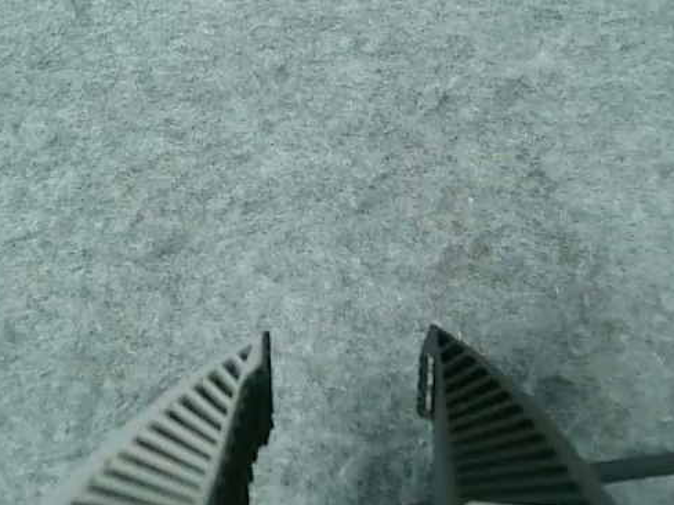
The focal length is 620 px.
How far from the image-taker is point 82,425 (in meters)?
0.188

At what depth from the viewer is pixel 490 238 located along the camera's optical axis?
0.690ft

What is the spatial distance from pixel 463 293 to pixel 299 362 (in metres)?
0.057

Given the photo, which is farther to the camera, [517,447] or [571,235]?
[571,235]

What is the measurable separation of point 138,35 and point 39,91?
0.164 feet

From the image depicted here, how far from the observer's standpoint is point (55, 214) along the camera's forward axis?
22.9 centimetres

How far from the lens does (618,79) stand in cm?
24.5

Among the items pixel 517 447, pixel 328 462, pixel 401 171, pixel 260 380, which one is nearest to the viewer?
pixel 517 447

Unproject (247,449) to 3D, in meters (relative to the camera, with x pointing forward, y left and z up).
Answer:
(0.105, 0.015, -0.033)

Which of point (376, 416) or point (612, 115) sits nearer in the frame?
point (376, 416)

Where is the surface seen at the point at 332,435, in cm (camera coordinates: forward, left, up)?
(18.1, 0.1, -5.3)

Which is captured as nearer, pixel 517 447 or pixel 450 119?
pixel 517 447

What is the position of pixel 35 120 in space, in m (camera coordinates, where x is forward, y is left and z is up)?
(0.257, 0.124, 0.054)

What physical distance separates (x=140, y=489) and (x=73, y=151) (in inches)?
7.58

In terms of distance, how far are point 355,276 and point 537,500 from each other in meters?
0.129

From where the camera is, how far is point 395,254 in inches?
8.27

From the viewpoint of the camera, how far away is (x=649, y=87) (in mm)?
241

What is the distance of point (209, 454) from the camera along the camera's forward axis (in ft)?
0.301

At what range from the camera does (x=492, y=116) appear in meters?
0.239

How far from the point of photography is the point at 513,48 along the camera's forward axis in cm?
25.7

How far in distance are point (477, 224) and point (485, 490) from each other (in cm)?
13.9

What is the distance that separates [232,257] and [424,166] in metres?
0.077

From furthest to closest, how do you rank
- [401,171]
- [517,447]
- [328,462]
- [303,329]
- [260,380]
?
[401,171] > [303,329] > [328,462] > [260,380] > [517,447]
